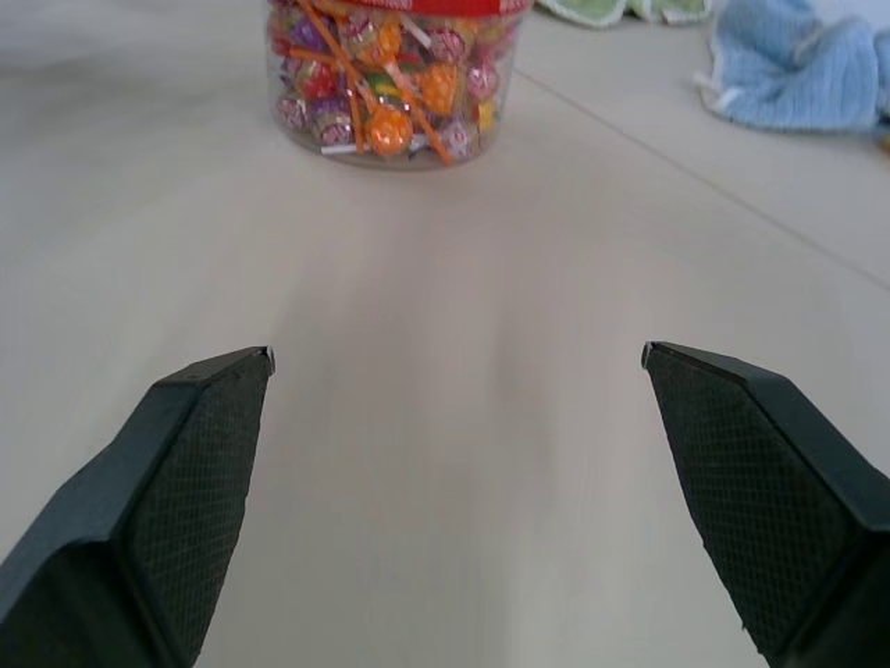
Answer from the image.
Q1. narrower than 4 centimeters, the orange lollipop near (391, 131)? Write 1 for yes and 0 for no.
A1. 1

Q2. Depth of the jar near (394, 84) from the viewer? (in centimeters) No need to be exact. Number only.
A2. 25

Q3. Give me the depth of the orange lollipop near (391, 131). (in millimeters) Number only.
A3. 258

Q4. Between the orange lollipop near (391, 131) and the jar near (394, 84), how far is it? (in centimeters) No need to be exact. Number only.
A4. 2

